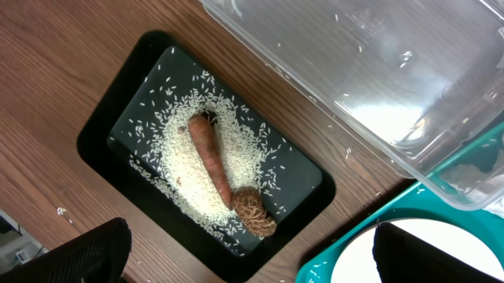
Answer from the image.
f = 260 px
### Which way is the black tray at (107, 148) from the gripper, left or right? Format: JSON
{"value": "left"}

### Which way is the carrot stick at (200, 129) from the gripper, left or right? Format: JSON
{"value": "left"}

